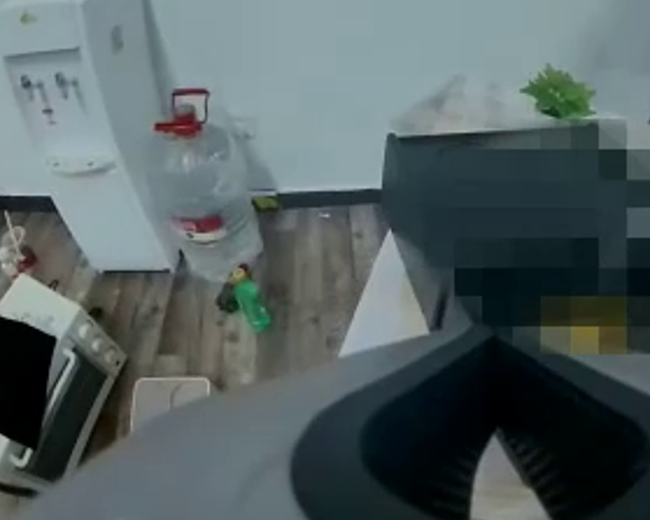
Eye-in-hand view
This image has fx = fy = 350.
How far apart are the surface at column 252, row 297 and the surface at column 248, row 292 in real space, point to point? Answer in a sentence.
The distance separating the surface at column 252, row 297 and the surface at column 248, row 292 is roughly 0.020 metres.

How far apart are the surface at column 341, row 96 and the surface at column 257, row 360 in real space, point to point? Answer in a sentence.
The distance separating the surface at column 341, row 96 and the surface at column 257, row 360 is roughly 0.824 metres.

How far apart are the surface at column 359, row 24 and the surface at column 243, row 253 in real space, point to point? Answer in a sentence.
The distance separating the surface at column 359, row 24 and the surface at column 243, row 253 is roughly 0.797 metres.

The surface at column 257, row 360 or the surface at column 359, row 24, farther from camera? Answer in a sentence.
As for the surface at column 257, row 360 and the surface at column 359, row 24, the farther away is the surface at column 257, row 360.

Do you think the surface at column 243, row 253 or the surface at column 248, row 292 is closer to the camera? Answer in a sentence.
Looking at the surface at column 243, row 253 and the surface at column 248, row 292, the camera sits closer to the surface at column 248, row 292.

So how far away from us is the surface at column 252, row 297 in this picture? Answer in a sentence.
The surface at column 252, row 297 has a depth from the camera of 1.063 metres.

